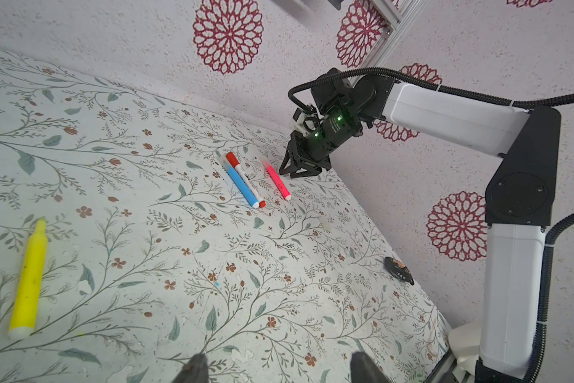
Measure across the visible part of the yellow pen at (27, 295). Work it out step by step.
Real span: about 11.7 cm
Edge pixels: (20, 339), (40, 219)
Span in pixels = sqrt((40 - 20)^2 + (339 - 219)^2) = 122 px
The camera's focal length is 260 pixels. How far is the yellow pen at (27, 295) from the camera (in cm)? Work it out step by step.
Depth = focal length * real span / span in pixels = 260 * 11.7 / 122 = 24.9 cm
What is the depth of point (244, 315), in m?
0.351
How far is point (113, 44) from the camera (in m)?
0.511
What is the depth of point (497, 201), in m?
0.322
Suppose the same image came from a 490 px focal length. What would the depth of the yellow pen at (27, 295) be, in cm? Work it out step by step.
Depth = focal length * real span / span in pixels = 490 * 11.7 / 122 = 47.0 cm
